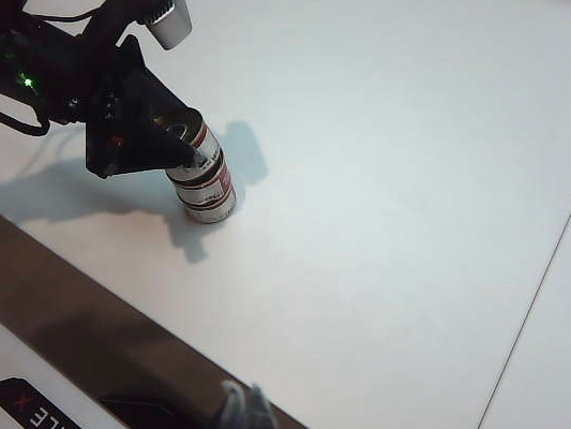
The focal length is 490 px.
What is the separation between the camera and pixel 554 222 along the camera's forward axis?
1.537ft

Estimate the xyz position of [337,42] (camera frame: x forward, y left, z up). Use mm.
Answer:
(593, -64, 211)

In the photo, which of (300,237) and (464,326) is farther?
(300,237)

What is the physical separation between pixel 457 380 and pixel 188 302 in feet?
0.81

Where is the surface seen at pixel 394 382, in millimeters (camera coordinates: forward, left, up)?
(412, -92, -141)

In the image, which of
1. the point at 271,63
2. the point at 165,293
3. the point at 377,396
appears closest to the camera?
the point at 377,396

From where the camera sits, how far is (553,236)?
1.517 feet

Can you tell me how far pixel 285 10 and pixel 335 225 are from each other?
1.027 feet

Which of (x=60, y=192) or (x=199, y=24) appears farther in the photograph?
(x=199, y=24)

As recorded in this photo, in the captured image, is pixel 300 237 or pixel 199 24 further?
pixel 199 24

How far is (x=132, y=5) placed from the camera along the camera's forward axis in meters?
0.31

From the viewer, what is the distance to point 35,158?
542mm

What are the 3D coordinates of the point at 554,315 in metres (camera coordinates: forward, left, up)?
(0.429, -0.236, -0.089)

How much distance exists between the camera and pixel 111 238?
1.612 ft

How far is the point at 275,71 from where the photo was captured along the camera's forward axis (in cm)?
57.9

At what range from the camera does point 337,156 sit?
1.702ft

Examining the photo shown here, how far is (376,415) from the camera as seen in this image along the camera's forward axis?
0.40m

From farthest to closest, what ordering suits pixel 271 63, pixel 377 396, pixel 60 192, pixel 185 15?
pixel 271 63 → pixel 60 192 → pixel 377 396 → pixel 185 15

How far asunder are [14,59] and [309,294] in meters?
0.29

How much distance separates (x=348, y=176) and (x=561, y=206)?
210 millimetres

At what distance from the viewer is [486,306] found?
1.431ft

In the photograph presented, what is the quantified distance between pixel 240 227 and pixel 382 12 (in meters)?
0.34

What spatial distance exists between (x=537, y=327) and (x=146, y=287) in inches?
13.96
